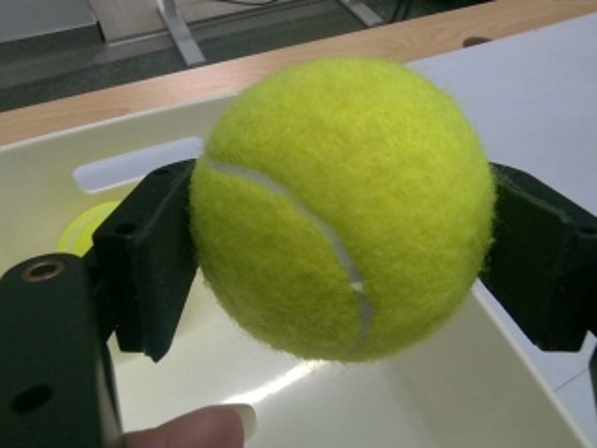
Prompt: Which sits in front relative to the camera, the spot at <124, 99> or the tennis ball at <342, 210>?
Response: The tennis ball at <342, 210>.

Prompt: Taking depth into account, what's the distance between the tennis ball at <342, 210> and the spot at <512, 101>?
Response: 15.0 in.

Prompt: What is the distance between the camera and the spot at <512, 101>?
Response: 15.0 in.

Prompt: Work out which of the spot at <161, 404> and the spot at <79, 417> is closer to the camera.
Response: The spot at <79, 417>.

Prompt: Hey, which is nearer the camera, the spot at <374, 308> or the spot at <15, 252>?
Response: The spot at <374, 308>.

